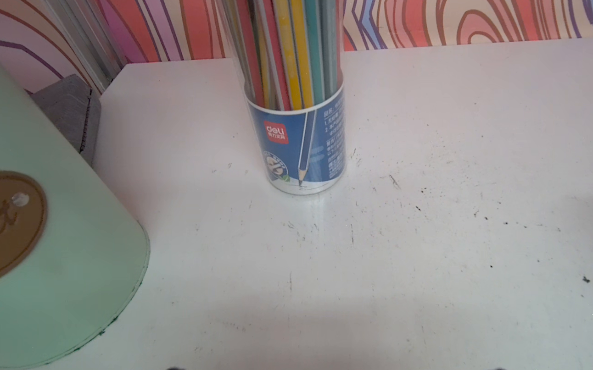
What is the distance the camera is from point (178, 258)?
0.218 m

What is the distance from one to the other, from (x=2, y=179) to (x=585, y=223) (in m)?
0.313

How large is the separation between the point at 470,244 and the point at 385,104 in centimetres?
16.1

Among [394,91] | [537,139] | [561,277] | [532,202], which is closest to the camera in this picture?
[561,277]

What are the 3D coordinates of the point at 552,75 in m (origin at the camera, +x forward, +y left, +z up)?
(0.300, -0.268, 0.107)

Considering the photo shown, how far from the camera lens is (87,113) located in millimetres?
310

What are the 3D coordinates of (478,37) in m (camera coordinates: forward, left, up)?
(0.385, -0.235, 0.177)

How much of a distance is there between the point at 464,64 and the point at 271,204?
26.5 cm

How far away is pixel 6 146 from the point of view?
13.8 cm

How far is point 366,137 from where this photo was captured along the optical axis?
27.4cm

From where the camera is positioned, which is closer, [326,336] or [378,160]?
[326,336]

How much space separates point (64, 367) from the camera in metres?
0.180

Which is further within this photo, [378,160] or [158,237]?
[378,160]

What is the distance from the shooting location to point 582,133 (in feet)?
0.786

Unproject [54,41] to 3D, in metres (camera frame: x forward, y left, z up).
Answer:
(0.392, 0.263, 0.147)

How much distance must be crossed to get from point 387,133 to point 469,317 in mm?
162

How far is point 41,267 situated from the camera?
15.0 centimetres

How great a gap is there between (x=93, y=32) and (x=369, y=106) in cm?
35.0

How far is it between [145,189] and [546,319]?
292mm

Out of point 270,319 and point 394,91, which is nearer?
point 270,319

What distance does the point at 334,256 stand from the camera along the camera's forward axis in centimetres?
20.0

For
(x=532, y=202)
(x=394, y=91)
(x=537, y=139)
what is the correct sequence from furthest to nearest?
(x=394, y=91) > (x=537, y=139) > (x=532, y=202)

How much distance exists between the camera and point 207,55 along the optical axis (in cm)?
44.3
